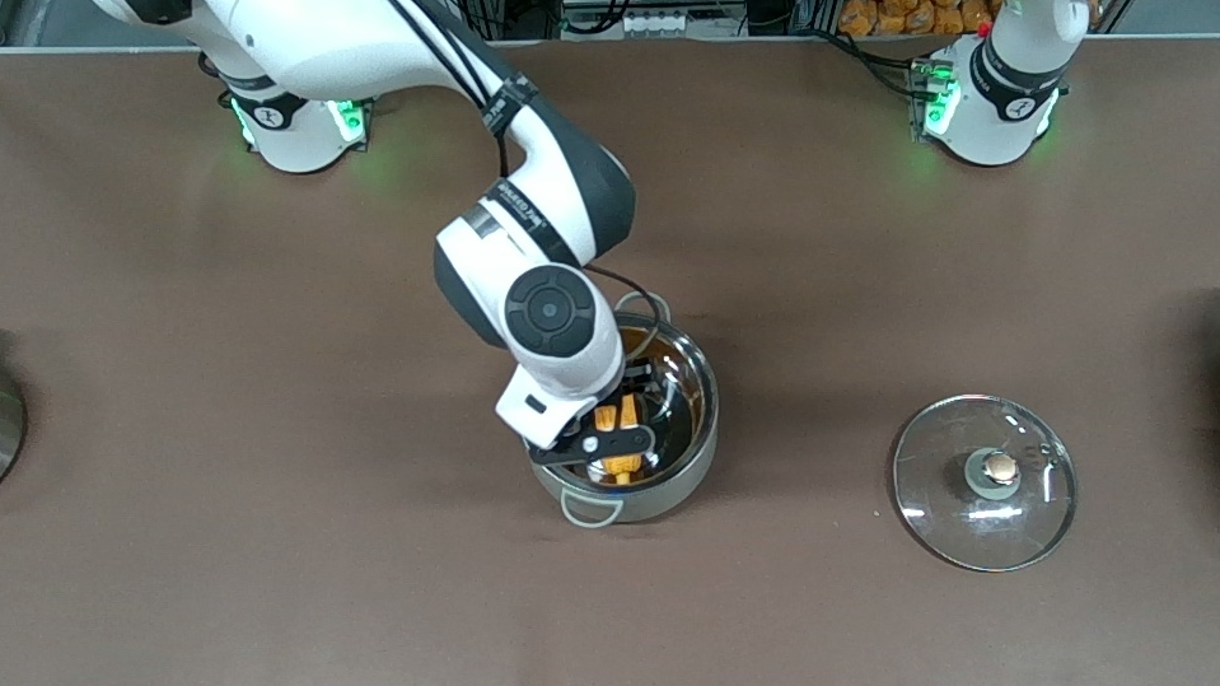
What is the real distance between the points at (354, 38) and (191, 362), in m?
0.72
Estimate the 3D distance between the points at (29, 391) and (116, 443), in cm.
15.7
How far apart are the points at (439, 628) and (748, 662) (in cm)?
38.4
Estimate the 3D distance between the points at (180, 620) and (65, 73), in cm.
93.3
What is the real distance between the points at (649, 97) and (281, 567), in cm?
86.9
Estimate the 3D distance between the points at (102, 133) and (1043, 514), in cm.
149.5
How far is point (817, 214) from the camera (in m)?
1.24
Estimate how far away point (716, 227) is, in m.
1.23
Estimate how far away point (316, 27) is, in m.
0.61
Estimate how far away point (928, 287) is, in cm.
119.0
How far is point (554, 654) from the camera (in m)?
1.03
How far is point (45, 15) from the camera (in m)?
2.45
